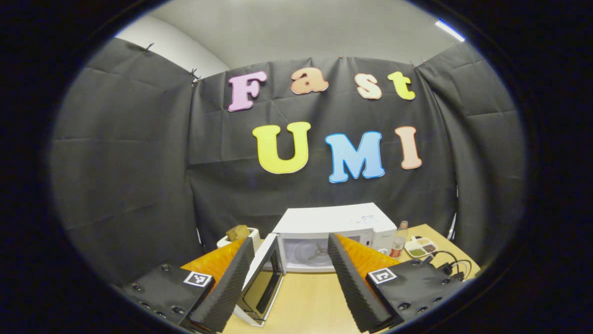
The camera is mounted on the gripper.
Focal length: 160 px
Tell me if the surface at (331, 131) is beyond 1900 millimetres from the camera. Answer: no
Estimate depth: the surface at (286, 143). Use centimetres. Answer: roughly 96.2 centimetres
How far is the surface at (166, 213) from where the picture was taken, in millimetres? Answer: roughly 691 millimetres
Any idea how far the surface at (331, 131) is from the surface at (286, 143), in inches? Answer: roughly 11.4 inches
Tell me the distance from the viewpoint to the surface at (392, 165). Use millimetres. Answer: roughly 906 millimetres
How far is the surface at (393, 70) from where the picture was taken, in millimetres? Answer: roughly 934 millimetres
